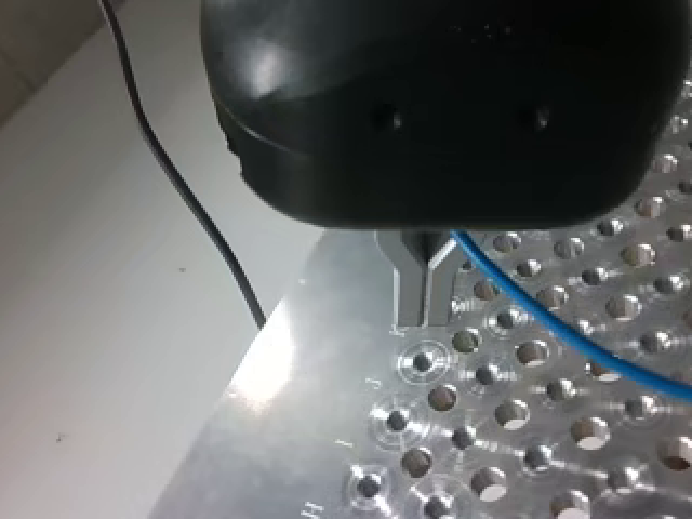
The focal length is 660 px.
Is pixel (260,420) located more distant from the camera compared to pixel (221,277)?
no
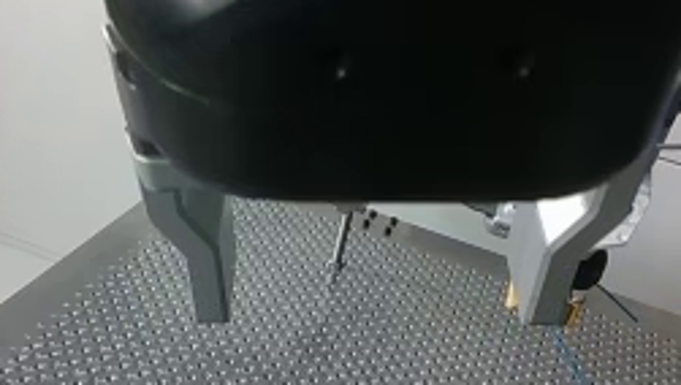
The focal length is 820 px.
Is pixel (283,234) located more distant from the camera compared to pixel (23,264)?
no
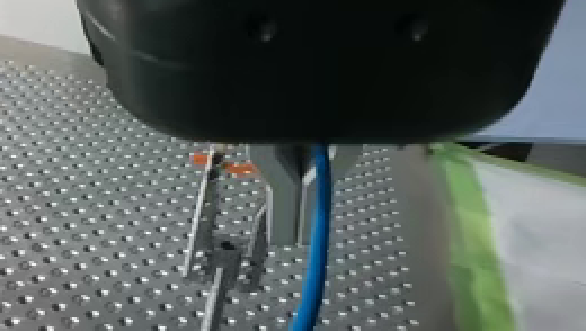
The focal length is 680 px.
Is pixel (422,224) located more distant from the camera compared to pixel (393,318)?
yes
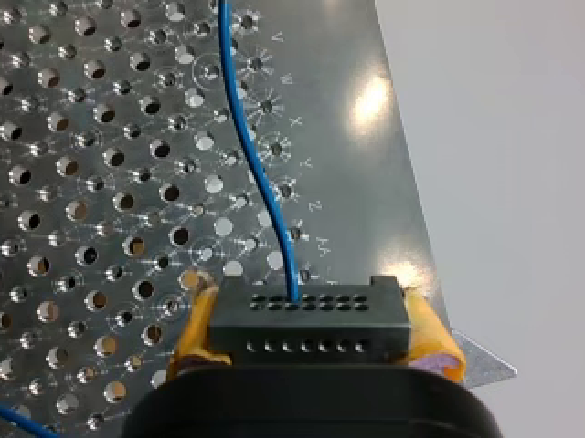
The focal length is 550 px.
Is pixel (287,387) located more distant from the camera compared to pixel (320,281)?
no
